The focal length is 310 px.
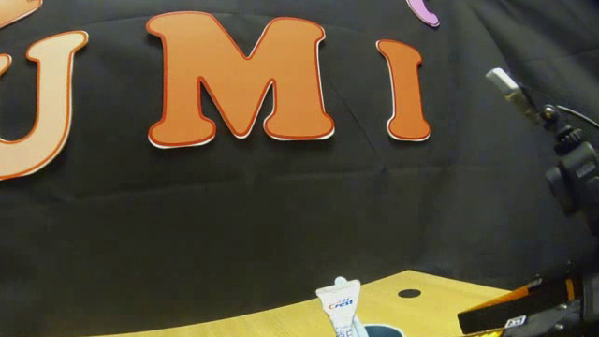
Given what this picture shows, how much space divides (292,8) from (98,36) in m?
0.434

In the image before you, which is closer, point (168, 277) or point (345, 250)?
point (168, 277)

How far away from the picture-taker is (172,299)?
501mm

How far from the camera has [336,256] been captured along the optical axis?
0.673 meters

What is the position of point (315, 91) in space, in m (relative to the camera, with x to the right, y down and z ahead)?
(0.041, -0.195, 0.650)

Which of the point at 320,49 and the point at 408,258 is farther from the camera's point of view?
the point at 408,258

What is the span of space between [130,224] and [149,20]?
476 millimetres

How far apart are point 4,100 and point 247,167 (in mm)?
532

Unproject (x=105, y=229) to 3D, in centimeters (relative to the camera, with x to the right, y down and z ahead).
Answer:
(-34.9, 11.4, 44.9)

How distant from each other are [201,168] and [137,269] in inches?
9.94

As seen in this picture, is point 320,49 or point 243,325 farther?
point 320,49

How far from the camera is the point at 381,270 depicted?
738mm

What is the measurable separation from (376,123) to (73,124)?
0.661m

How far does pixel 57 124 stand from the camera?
411 mm

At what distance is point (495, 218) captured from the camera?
0.706 metres

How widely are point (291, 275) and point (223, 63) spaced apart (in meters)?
0.530

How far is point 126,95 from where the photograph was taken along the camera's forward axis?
47.5cm

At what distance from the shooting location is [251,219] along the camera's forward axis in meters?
0.580

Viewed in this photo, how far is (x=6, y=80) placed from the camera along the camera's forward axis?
14.10 inches

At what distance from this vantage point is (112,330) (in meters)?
0.437

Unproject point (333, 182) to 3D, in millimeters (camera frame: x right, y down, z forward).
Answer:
(77, 32, 668)
